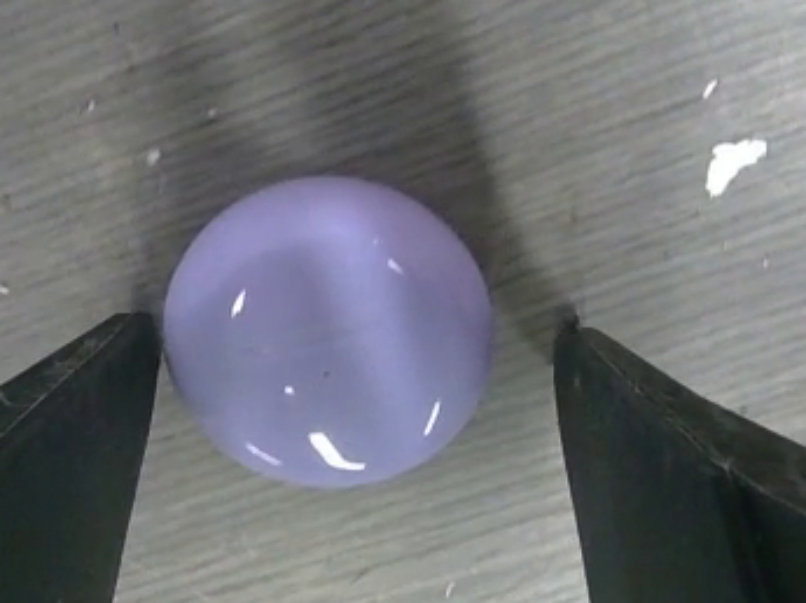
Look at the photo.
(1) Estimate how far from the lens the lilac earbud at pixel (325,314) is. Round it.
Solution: 0.13 meters
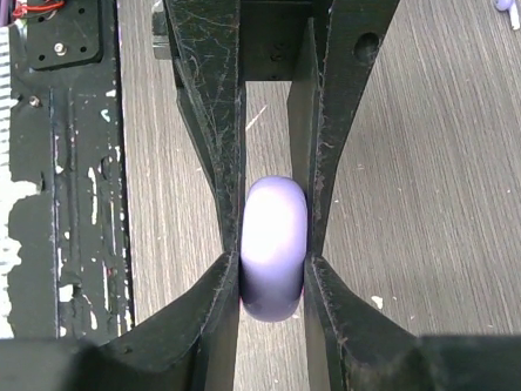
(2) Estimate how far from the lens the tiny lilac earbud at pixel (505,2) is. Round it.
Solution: 0.37 meters
